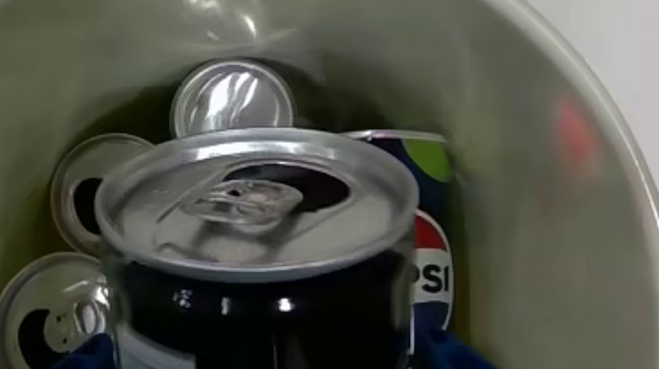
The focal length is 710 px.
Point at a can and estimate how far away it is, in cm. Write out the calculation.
Location: (74, 186)
Endpoints: (65, 240), (114, 134)
Apparent size = sqrt((114 - 65)^2 + (240 - 134)^2) = 117 px
Real size ≈ 4.6 cm
Distance from the camera = focal length * real size / apparent size = 710 * 4.6 / 117 = 27.9 cm
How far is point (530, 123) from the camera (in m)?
0.201
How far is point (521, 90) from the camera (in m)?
0.196
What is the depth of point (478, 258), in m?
0.256
